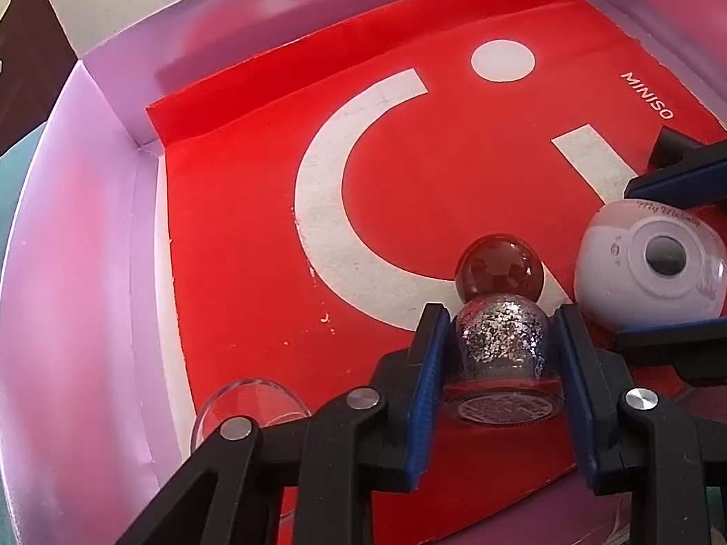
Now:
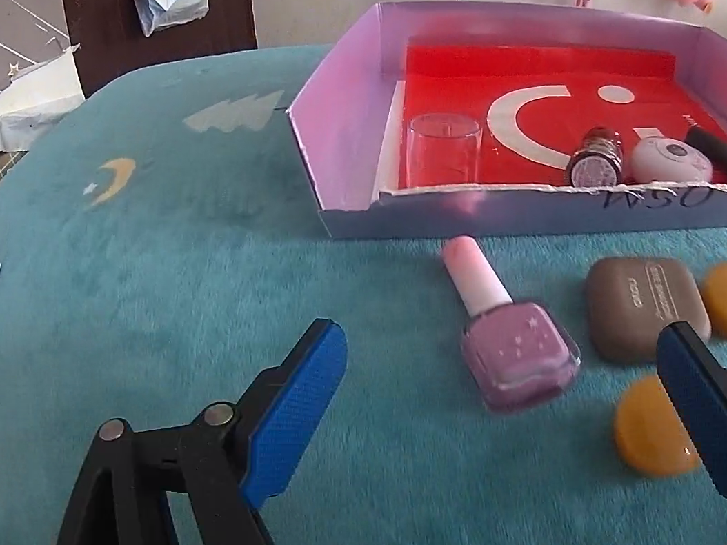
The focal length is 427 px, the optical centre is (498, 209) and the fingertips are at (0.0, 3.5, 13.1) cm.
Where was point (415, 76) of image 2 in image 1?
[176, 147]
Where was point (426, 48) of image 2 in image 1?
[178, 94]
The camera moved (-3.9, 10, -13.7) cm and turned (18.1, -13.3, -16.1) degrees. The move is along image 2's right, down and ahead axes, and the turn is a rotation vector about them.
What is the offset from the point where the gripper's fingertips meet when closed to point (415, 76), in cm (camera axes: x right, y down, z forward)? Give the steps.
Same point in image 1: (176, 147)
Lens distortion: too large to triangulate
Depth ≈ 33.9 cm
Right of the camera ≈ -6.9 cm
Down from the camera ≈ -11.0 cm
Offset = (right, down, depth) − fingertips = (-6.9, -11.0, 33.9) − (0.0, 3.5, 13.1) = (-6.9, -14.5, 20.8) cm
Is that point where the fingertips would close? no
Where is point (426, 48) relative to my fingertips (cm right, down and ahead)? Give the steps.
Same point in image 1: (178, 94)
Lens distortion: too large to triangulate
Depth ≈ 33.1 cm
Right of the camera ≈ -5.9 cm
Down from the camera ≈ -13.3 cm
Offset = (right, down, depth) − fingertips = (-5.9, -13.3, 33.1) − (0.0, 3.5, 13.1) = (-5.9, -16.8, 20.0) cm
Is that point where the fingertips would close? no
